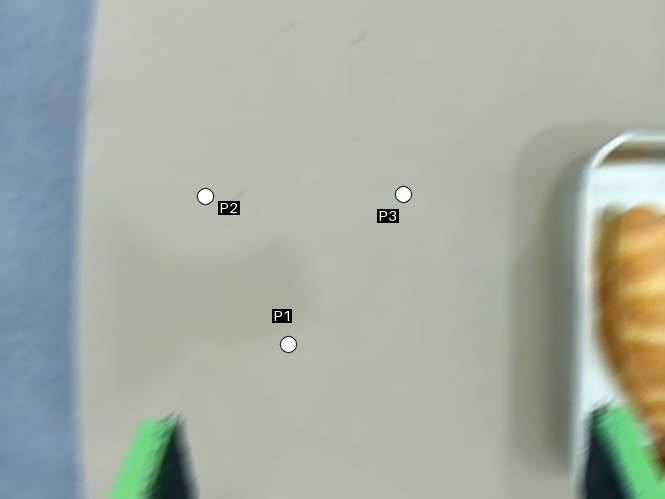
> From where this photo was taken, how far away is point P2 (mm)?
roughly 347 mm
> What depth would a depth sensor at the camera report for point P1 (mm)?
roughly 358 mm
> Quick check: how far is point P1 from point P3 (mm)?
roughly 92 mm
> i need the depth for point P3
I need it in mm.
roughly 356 mm
